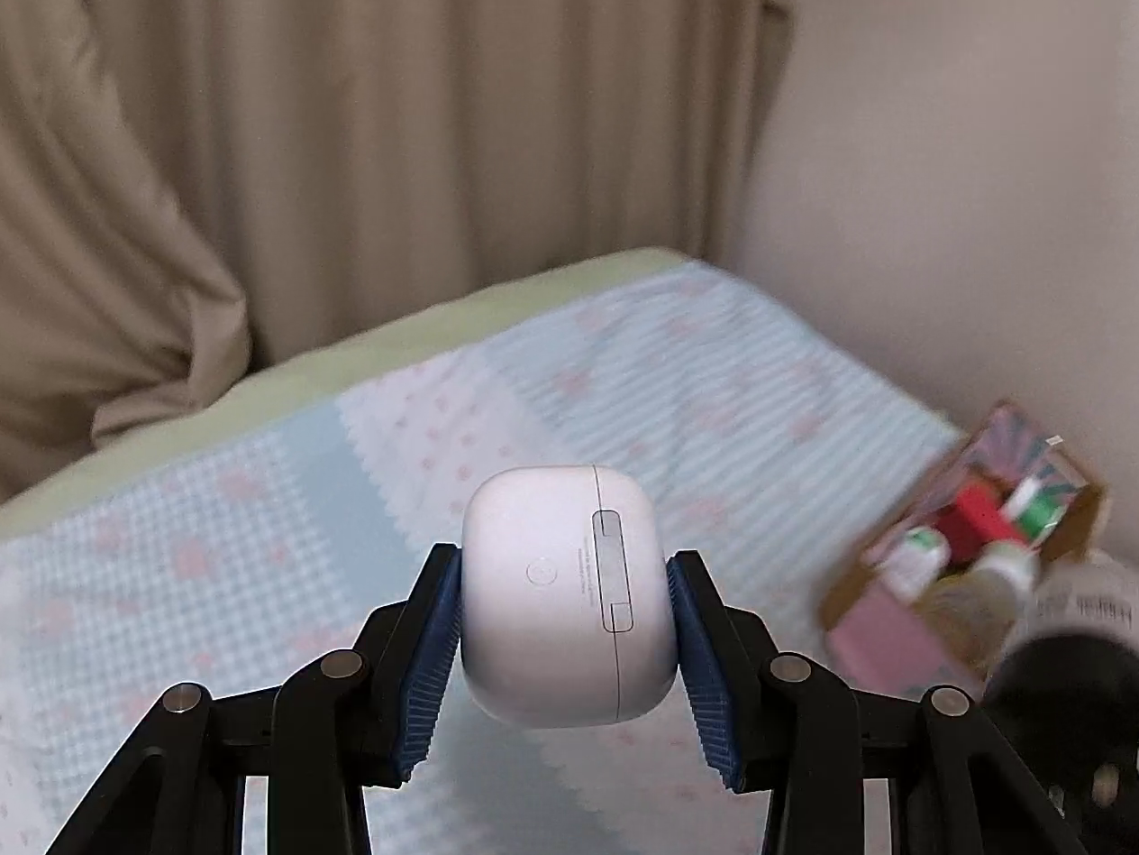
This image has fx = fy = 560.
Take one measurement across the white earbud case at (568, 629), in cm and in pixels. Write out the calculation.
True size: about 6.0 cm
Edge pixels: (560, 466), (574, 727)
Apparent size = sqrt((574 - 560)^2 + (727 - 466)^2) = 261 px
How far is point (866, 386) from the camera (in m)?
0.644
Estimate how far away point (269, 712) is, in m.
0.072
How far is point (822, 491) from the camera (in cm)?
55.2
